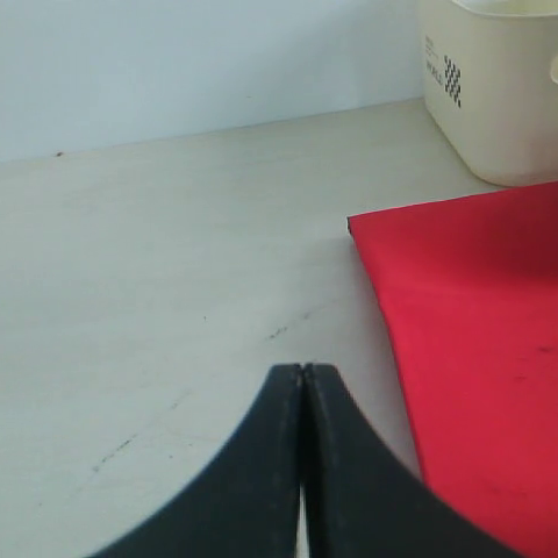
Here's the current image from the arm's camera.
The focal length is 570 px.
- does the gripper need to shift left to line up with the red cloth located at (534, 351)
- Nope.
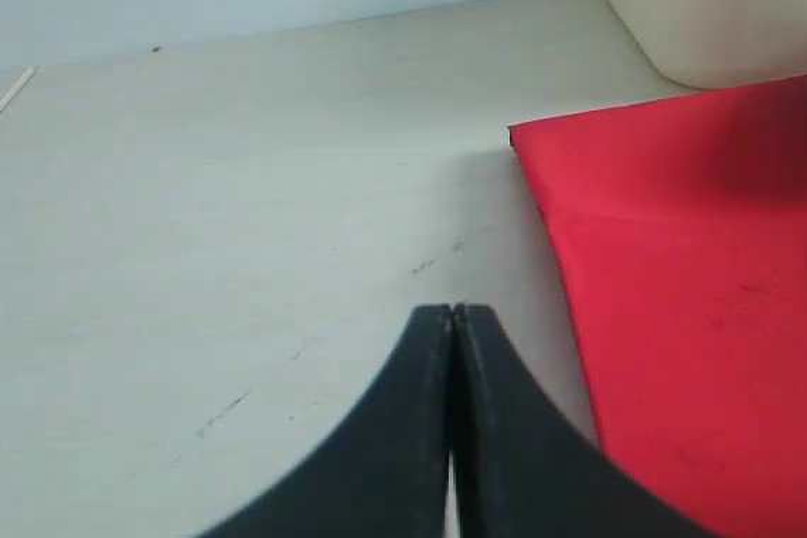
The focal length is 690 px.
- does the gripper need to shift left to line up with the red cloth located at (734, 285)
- Nope.
